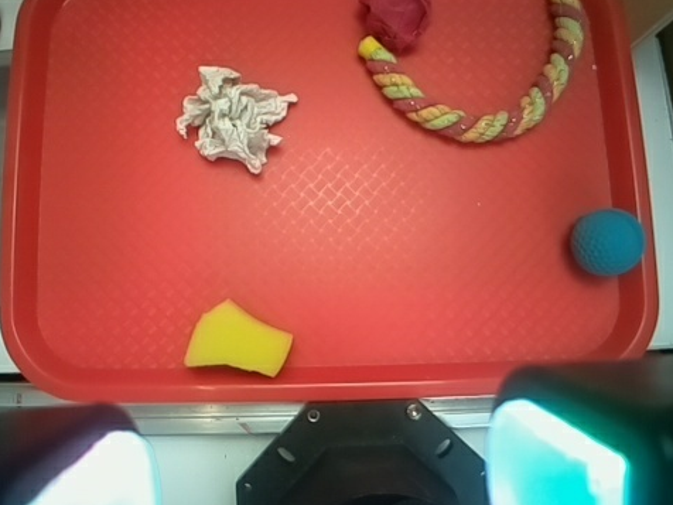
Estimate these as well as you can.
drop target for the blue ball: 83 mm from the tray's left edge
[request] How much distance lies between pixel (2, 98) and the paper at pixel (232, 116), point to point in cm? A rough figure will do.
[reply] 16 cm
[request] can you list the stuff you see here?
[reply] there's a red tray, a crumpled whitish piece, a dark pink crumpled thing, a multicolored twisted rope, a blue ball, a yellow spongy-looking piece and parts of a black gripper.
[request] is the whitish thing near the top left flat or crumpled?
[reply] crumpled up
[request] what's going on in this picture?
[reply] a robot gripper is over a red plastic tray with a few small objects spread around on it, including a ball, a rope and a yellow piece.
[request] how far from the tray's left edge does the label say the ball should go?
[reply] the label says it should go 83 mm from the left edge.
